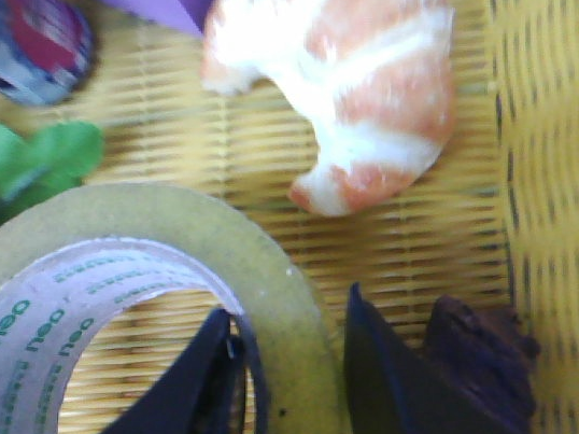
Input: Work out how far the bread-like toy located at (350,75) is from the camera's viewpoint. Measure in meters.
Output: Around 0.176 m.
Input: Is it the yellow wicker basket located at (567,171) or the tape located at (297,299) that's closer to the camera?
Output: The tape.
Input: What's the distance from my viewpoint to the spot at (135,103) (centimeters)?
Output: Around 23.0 cm.
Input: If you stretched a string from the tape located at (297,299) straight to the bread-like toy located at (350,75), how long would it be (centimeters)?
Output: Around 9.5 cm.
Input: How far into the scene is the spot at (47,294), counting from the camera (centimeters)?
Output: Around 12.8 cm.
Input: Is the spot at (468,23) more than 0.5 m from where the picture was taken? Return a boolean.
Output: False
